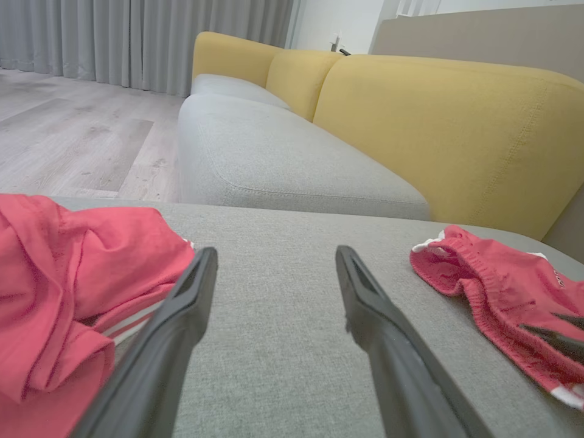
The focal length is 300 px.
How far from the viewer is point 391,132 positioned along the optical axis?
1.005 meters

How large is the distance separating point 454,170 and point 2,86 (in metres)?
2.950

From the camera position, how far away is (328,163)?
71.3 centimetres

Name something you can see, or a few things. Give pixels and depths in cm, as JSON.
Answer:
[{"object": "yellow backrest", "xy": [451, 134], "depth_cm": 78.3}]

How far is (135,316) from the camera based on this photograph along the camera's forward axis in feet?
0.561

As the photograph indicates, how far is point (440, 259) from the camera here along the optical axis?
302mm

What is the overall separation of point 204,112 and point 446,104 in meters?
0.737

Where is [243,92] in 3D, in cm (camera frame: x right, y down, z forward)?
(-30.0, -77.4, 183.8)

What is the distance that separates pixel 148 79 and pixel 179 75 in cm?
31.7

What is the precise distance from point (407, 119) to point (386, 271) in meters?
0.776

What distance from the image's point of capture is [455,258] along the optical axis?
0.287m

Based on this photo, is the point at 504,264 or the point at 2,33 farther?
the point at 2,33

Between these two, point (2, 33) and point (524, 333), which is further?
point (2, 33)

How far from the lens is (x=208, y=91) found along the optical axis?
1618 millimetres

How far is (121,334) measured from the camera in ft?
0.541

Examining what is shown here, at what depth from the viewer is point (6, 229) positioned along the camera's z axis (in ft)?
0.476

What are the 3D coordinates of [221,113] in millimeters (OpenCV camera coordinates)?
(-230, -344, 971)

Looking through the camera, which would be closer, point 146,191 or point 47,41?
point 146,191
